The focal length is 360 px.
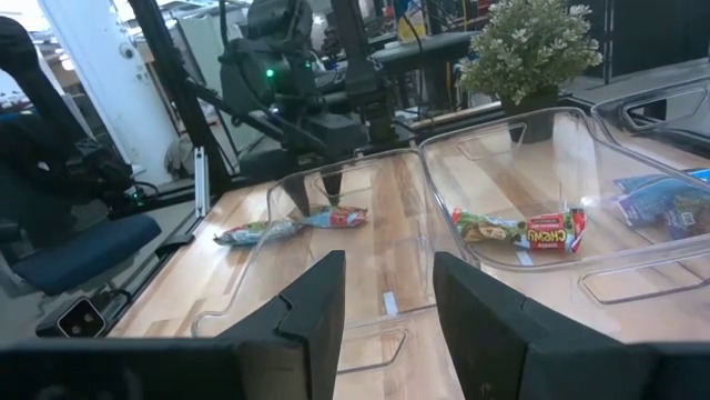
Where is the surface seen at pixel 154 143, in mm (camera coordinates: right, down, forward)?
(-2351, -671, 4183)

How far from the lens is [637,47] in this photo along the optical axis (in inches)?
112.50

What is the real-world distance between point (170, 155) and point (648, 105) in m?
4.483

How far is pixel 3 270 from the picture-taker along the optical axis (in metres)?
1.393

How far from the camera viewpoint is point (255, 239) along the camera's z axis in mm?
513

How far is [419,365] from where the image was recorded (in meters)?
0.269

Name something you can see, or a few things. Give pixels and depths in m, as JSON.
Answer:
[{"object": "blue office chair", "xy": [78, 250], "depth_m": 1.422}]

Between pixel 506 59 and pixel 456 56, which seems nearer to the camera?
pixel 506 59

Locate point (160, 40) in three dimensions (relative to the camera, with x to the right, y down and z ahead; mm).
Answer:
(-346, -285, 632)

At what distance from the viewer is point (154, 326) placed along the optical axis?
0.393 metres

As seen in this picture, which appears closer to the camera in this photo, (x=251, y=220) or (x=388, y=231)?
(x=388, y=231)

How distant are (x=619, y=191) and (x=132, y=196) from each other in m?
0.868

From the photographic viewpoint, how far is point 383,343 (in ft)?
0.971

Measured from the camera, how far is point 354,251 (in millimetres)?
430

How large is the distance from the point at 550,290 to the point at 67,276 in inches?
60.94

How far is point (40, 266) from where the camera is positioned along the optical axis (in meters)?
1.373

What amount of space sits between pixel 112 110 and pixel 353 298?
4436 millimetres

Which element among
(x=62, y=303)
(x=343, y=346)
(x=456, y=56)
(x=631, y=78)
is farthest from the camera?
(x=631, y=78)
